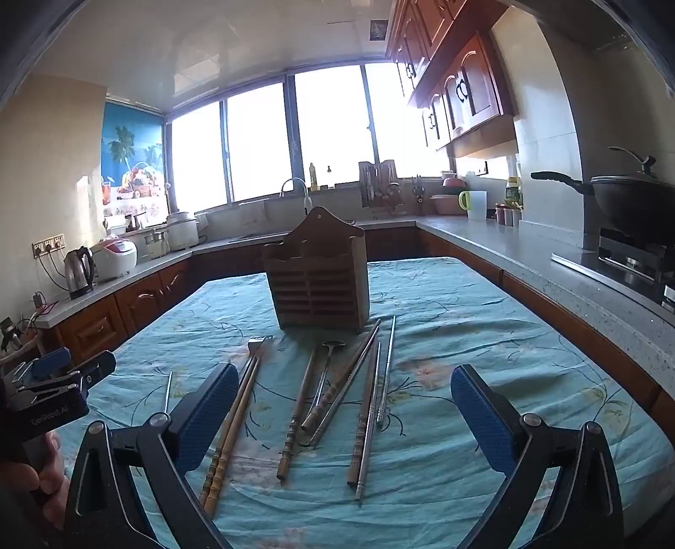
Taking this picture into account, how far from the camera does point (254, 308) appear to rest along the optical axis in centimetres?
52.0

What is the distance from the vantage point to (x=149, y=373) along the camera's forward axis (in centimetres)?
30.3

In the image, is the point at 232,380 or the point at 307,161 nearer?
the point at 232,380

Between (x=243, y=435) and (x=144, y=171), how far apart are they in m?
2.537

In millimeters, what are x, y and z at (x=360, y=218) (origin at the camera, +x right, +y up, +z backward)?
(129, 529, -1876)

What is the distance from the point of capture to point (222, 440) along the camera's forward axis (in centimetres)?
19.5

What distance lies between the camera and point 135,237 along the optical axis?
1.478m

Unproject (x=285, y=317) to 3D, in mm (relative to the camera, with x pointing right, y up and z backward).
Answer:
(-94, -46, -417)

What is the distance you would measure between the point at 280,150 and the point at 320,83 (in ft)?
2.394

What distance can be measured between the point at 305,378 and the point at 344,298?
0.133 m

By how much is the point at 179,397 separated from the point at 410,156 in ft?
7.255

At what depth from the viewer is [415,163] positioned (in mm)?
1927

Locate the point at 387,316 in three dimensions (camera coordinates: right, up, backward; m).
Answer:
(0.072, -0.044, -0.416)

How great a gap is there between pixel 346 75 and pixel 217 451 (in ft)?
8.372

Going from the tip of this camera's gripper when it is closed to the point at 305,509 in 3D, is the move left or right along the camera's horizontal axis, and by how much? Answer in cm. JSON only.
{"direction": "left", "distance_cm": 2.7}

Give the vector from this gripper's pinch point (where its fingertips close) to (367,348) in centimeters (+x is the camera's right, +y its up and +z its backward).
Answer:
(3.1, -4.0, -20.5)

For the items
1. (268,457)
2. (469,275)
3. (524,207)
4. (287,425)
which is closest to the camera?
(268,457)

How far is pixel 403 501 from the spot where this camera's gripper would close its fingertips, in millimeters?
116

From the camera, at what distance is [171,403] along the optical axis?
0.803 ft

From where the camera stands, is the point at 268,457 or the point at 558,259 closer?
the point at 268,457

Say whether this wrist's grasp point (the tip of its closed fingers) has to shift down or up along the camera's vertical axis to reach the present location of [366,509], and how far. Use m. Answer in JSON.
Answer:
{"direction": "down", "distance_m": 0.113}

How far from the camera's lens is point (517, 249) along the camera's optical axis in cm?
53.7

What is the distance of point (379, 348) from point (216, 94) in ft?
8.949

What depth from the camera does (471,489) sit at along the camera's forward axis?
12.6cm

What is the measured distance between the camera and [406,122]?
183.0 centimetres

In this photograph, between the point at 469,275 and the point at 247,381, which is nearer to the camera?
the point at 247,381

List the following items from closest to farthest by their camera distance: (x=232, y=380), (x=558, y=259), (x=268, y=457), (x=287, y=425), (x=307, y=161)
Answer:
1. (x=232, y=380)
2. (x=268, y=457)
3. (x=287, y=425)
4. (x=558, y=259)
5. (x=307, y=161)
